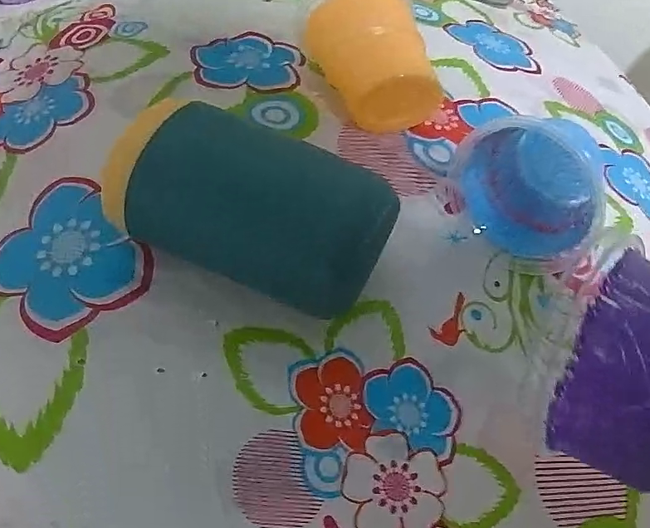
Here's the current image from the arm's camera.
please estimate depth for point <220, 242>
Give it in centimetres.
18.8 centimetres.
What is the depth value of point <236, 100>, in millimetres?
Looks like 298 millimetres.
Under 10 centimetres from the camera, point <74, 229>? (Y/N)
N
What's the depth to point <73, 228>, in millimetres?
227 millimetres.
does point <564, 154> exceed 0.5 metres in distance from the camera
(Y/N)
N
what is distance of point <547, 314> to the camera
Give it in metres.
Looks like 0.239 metres.
